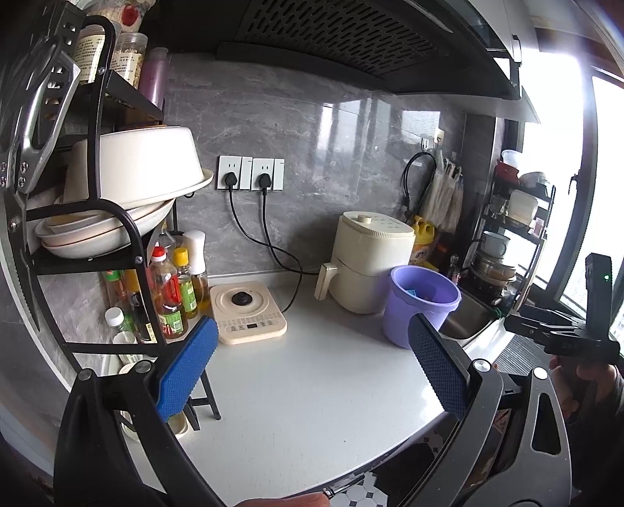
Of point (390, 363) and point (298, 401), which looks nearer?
point (298, 401)

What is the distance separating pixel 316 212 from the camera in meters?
0.725

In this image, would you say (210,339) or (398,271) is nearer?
(210,339)

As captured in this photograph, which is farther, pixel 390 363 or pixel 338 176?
pixel 338 176

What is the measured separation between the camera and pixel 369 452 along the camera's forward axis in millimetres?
294

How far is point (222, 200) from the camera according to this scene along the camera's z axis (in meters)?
0.584

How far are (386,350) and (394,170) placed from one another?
60.1cm

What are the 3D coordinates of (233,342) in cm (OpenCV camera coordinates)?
(-17.2, 20.3, 48.4)

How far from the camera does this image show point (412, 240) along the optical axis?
634 mm

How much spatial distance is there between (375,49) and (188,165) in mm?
458

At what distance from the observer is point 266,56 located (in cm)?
43.4

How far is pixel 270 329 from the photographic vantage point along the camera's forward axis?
53.3 centimetres

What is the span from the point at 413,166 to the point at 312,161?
16.84 inches

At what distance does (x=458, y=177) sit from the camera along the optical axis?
2.729 ft

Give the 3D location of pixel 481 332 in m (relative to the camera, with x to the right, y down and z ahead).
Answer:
(0.561, 0.271, 0.606)

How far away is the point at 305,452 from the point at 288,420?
0.071 metres

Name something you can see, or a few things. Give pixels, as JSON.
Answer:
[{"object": "window", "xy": [562, 187]}]

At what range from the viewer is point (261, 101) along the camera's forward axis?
51.4 centimetres
